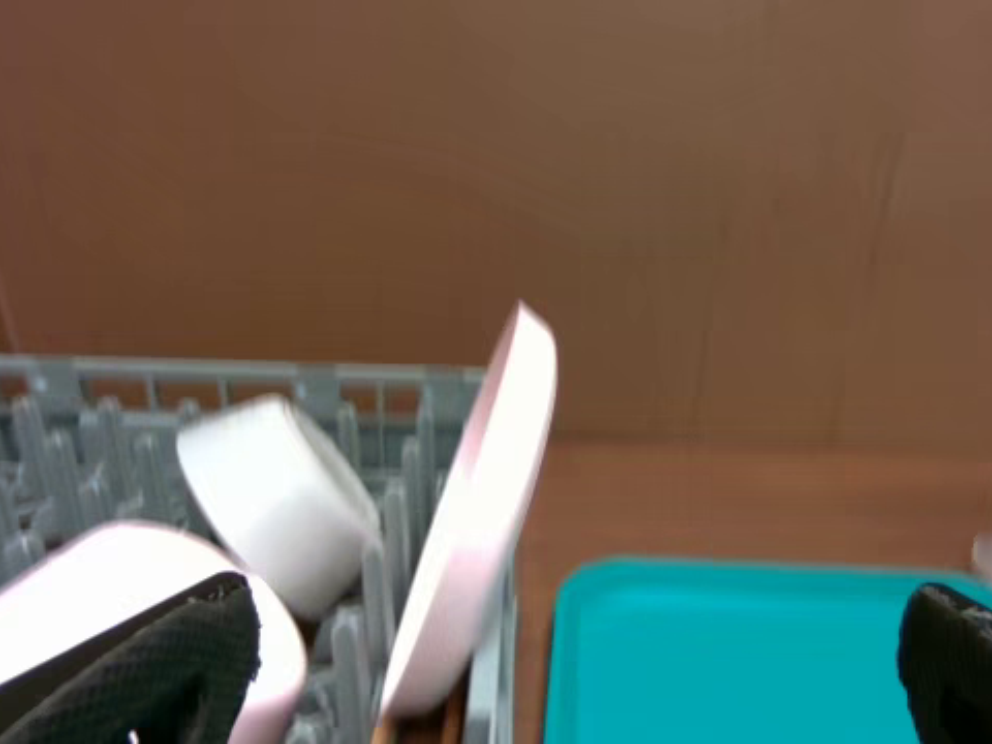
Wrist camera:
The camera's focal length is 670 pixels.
**Should the hand be moved left or right to match up with the white cup seen at (280, 492)?**
left

**How far is the teal tray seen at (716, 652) displaced sideways from the gripper fingers, in centimetres? Leave out the unit. Positive means left.**
-7.8

**remaining fingertip advance to the teal tray, in centimetres? Leave out the unit.**
20.9

**To line the tool tip up with the teal tray, do you move up or down in the image?**
down

**Is the gripper going to be short of the white cup seen at (280, 492) even after moving 23 cm in the direction it points? (Y/N)**
N

